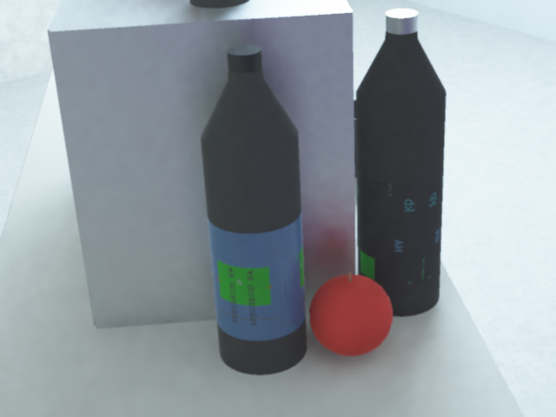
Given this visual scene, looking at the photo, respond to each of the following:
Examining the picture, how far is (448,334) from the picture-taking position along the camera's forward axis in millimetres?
979

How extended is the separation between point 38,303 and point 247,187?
0.35 metres

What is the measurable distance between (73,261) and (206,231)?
0.25m

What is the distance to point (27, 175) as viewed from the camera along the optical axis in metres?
1.38

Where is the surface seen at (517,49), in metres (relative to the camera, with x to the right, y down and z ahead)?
(1.134, -0.751, 4.583)

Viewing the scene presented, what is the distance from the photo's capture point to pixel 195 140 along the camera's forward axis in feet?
3.05

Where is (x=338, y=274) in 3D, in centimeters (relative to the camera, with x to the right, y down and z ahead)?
(6.3, 6.8, 100.9)

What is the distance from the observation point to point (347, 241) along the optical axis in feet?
3.25

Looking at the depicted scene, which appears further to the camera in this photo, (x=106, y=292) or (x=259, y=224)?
(x=106, y=292)

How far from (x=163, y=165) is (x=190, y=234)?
3.18 inches

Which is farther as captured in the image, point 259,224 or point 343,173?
point 343,173

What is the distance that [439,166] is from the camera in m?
0.95

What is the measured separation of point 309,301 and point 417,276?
0.12 metres

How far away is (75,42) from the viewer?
0.88 m

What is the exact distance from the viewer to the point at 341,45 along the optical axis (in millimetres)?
899

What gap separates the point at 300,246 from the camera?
902 millimetres

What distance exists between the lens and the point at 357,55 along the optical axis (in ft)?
15.17

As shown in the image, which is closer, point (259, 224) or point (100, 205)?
point (259, 224)

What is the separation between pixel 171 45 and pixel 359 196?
24.7 cm

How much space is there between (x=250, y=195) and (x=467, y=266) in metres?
2.07

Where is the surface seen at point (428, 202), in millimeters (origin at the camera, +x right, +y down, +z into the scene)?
(150, -6, 960)
